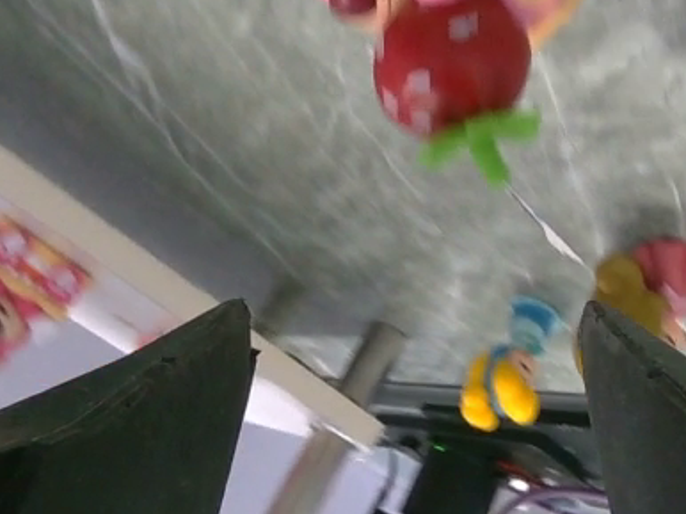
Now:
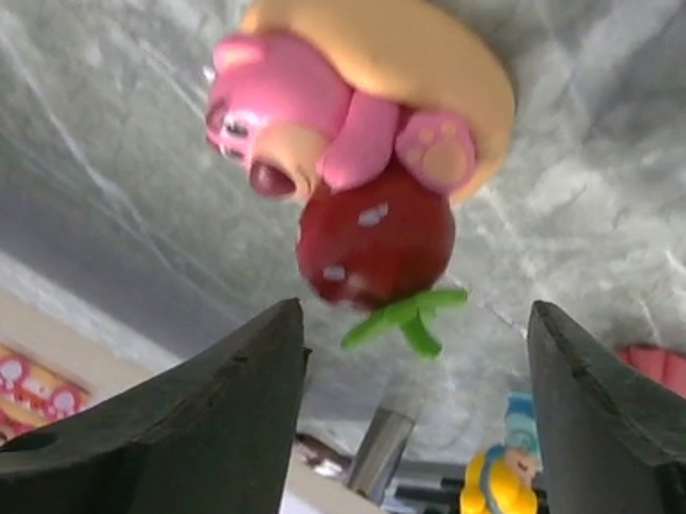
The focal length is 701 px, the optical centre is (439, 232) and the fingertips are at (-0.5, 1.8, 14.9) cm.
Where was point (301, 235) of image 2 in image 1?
[383, 55]
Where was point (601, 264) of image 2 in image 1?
[642, 143]
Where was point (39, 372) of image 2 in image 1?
[42, 248]
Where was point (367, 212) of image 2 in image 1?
[458, 21]
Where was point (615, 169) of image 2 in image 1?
[679, 32]
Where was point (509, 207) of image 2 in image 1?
[559, 76]
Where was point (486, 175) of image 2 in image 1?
[560, 19]
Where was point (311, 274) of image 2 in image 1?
[390, 90]
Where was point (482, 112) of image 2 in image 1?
out of view
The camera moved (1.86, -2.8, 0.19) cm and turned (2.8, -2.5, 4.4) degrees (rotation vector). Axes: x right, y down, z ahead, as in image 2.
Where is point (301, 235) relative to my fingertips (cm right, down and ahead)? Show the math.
In image 1: (383, 55)
Lens distortion: small
Corrected for the turn = (383, 55) rotated by (-2.8, 2.5, -4.4) degrees = (402, 95)
Disparity in y = 95 - 235 = -140 px
Pixels from centre = 95 - 232 = -137 px
Depth = (focal length * move down - pixels from centre * move ahead) / disparity = (701 * (-2.8) - (-137) * 0.19) / (-140) = (-1962.8 - (-26.03)) / (-140) = -1936.77 / (-140) = 13.8 cm
Right of the camera = (x - centre x) * depth / focal length = (301 - 439) * 13.8 / 701 = -2.7 cm
Down from the camera = (y - centre y) * depth / focal length = (235 - 232) * 13.8 / 701 = 0.1 cm
From the fingertips = (right, down, depth) - fingertips = (-2.7, 0.1, 13.8) - (-0.5, 1.8, 14.9) = (-2.2, -1.7, -1.1) cm
Between the fingers? no
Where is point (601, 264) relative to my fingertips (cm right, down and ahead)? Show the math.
In image 1: (642, 143)
Lens distortion: small
Corrected for the turn = (642, 143) rotated by (-2.8, 2.5, -4.4) degrees = (668, 160)
Disparity in y = 160 - 264 = -104 px
Pixels from centre = 160 - 232 = -72 px
Depth = (focal length * move down - pixels from centre * move ahead) / disparity = (701 * (-2.8) - (-72) * 0.19) / (-104) = (-1962.8 - (-13.68)) / (-104) = -1949.12 / (-104) = 18.7 cm
Right of the camera = (x - centre x) * depth / focal length = (601 - 439) * 18.7 / 701 = 4.3 cm
Down from the camera = (y - centre y) * depth / focal length = (264 - 232) * 18.7 / 701 = 0.9 cm
From the fingertips = (right, down, depth) - fingertips = (4.3, 0.9, 18.7) - (-0.5, 1.8, 14.9) = (4.8, -0.9, 3.8) cm
Between the fingers? no
